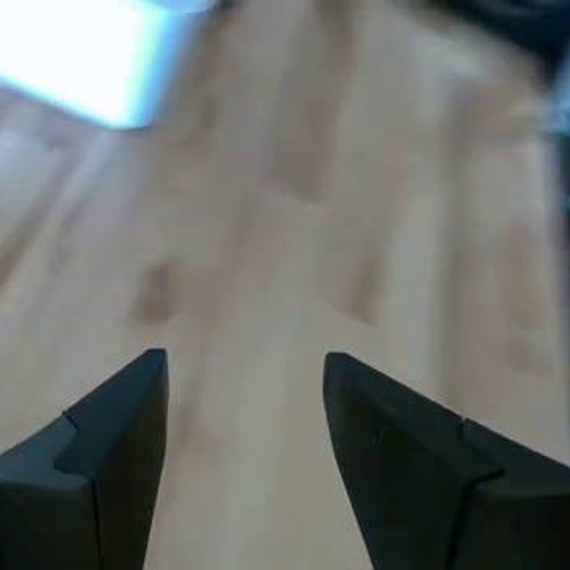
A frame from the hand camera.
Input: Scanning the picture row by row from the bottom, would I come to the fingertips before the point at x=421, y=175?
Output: yes
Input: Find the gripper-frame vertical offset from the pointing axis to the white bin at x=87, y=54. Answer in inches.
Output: 3.1in up
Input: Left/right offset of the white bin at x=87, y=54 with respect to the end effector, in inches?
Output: 2.8in left
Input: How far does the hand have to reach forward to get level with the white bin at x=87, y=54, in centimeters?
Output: 17.6cm
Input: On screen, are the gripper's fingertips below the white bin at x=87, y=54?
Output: yes
